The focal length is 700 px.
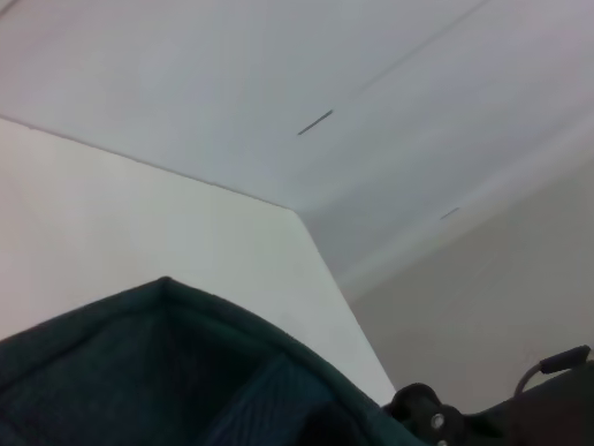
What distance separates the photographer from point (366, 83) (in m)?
0.680

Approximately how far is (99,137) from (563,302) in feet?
3.878

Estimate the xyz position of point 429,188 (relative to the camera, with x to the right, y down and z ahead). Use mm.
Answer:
(211, -55, 1122)

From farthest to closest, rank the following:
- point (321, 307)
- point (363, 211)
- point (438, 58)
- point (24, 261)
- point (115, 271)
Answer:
point (363, 211) → point (321, 307) → point (438, 58) → point (115, 271) → point (24, 261)

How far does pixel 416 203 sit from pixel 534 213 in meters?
0.448

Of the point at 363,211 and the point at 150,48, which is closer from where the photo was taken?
the point at 150,48

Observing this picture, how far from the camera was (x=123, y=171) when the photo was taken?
0.587 meters

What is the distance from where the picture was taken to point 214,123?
61.7 centimetres

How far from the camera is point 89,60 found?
0.463m

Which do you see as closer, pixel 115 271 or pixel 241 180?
pixel 115 271

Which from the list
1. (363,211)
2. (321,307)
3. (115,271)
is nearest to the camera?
(115,271)

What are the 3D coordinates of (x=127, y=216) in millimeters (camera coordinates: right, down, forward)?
(-134, -5, 553)

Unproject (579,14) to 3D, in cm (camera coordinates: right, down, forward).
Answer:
(29.9, -22.1, 76.2)

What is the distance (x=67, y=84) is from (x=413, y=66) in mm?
350

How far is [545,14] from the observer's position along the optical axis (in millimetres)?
722

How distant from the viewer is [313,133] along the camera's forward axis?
730 mm

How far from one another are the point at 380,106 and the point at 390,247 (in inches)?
25.12

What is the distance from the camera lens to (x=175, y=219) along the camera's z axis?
0.623 meters

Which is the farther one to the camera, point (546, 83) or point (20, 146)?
point (546, 83)

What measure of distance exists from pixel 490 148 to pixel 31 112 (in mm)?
750

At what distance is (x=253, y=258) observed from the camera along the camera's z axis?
72.9 cm

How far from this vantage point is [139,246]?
544 mm

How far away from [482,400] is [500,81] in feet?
2.904
